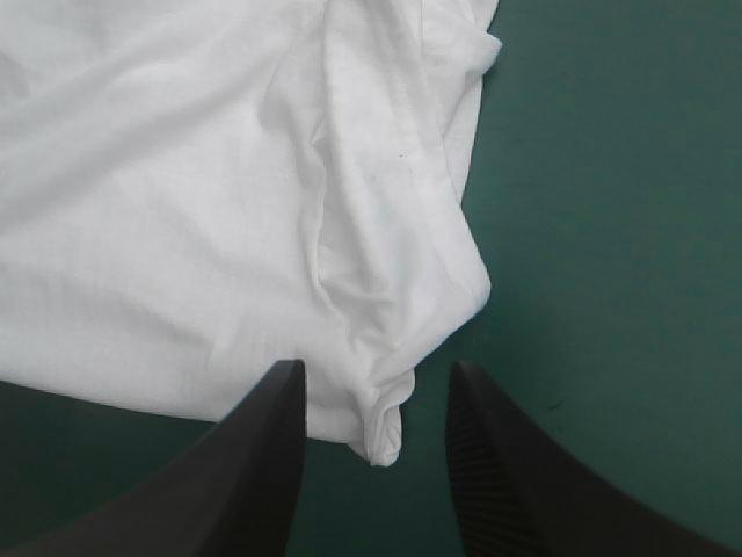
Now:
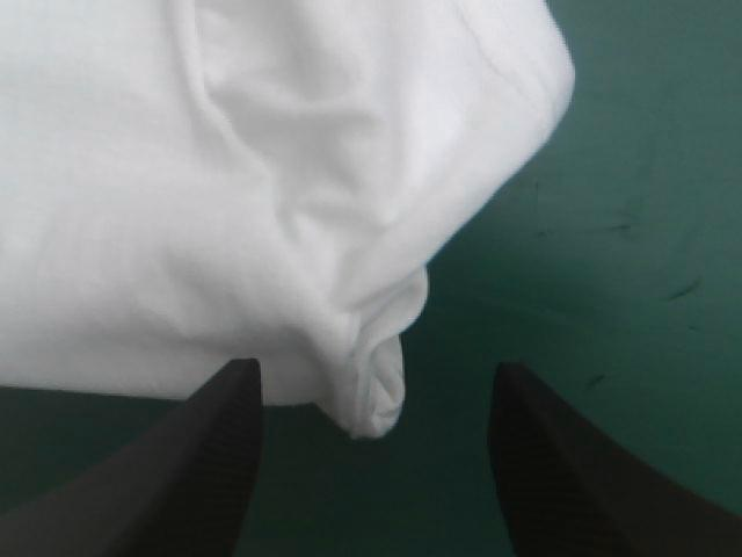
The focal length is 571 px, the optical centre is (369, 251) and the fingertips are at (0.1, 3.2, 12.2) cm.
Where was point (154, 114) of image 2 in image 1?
[294, 288]
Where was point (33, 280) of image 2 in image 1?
[229, 361]
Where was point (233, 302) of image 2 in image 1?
[324, 377]
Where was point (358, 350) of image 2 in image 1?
[377, 407]
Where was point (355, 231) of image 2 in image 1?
[381, 350]
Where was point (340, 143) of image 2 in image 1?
[377, 311]
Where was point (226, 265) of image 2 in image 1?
[323, 360]
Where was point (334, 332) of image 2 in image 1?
[367, 395]
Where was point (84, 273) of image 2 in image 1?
[255, 359]
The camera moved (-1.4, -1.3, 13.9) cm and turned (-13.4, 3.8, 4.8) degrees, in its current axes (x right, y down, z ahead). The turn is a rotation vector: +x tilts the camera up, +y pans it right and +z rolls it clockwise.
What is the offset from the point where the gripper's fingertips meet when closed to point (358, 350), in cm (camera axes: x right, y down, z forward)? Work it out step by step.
In image 1: (377, 407)
Lens distortion: small
Without the rotation = (377, 407) rotated by (13.4, -3.8, -4.8) degrees = (346, 270)
Parallax in y = 270 - 350 = -80 px
Pixels from centre = 270 - 251 = 19 px
Depth = (focal length × move down - pixels from centre × move ahead) / parallax = (571 × (-1.3) - 19 × 13.9) / (-80) = (-742.3 - 264.1) / (-80) = -1006.4 / (-80) = 12.6 cm
Right of the camera = (x - centre x) × depth / focal length = (358 - 369) × 12.6 / 571 = -0.2 cm
Down from the camera = (y - centre y) × depth / focal length = (350 - 251) × 12.6 / 571 = 2.2 cm
Offset = (right, down, depth) - fingertips = (-0.2, 2.2, 12.6) - (0.1, 3.2, 12.2) = (-0.3, -1.0, 0.4) cm
Between the fingers? maybe
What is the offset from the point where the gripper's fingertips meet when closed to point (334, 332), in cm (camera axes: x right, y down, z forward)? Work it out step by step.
In image 1: (367, 395)
Lens distortion: small
Without the rotation = (367, 395) rotated by (13.4, -3.8, -4.8) degrees = (336, 260)
Parallax in y = 260 - 332 = -72 px
Pixels from centre = 260 - 251 = 9 px
Depth = (focal length × move down - pixels from centre × move ahead) / parallax = (571 × (-1.3) - 9 × 13.9) / (-72) = (-742.3 - 125.1) / (-72) = -867.4 / (-72) = 12.0 cm
Right of the camera = (x - centre x) × depth / focal length = (334 - 369) × 12.0 / 571 = -0.7 cm
Down from the camera = (y - centre y) × depth / focal length = (332 - 251) × 12.0 / 571 = 1.7 cm
Offset = (right, down, depth) - fingertips = (-0.7, 1.7, 12.0) - (0.1, 3.2, 12.2) = (-0.8, -1.5, -0.2) cm
Between the fingers? maybe
